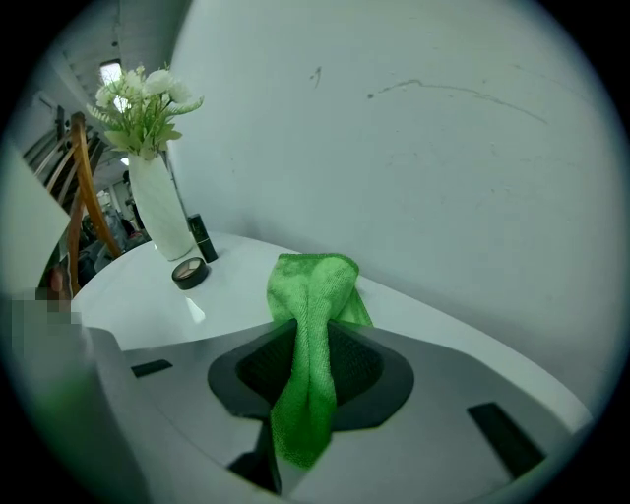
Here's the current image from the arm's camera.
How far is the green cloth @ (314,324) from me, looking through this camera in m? 0.105
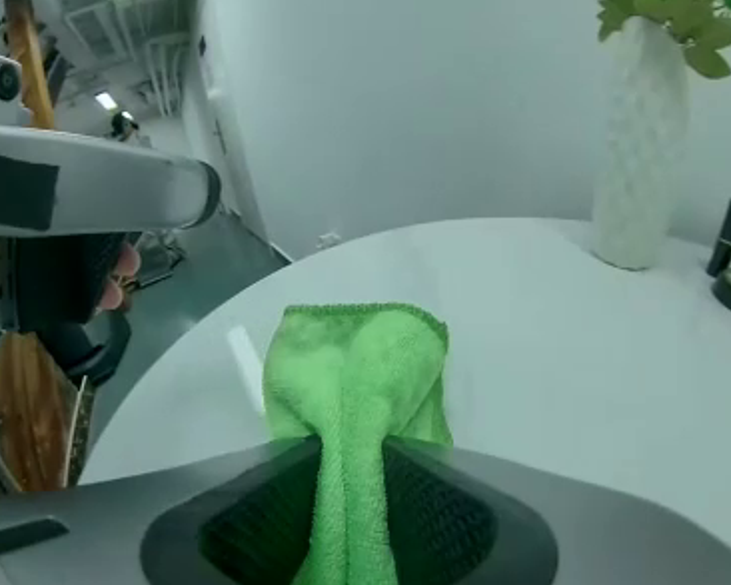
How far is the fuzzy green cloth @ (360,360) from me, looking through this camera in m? 0.115
